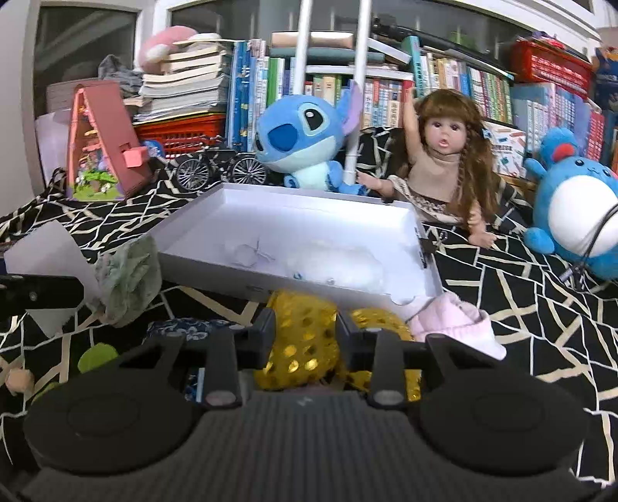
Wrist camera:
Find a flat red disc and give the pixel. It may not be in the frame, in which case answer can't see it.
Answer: can't see it
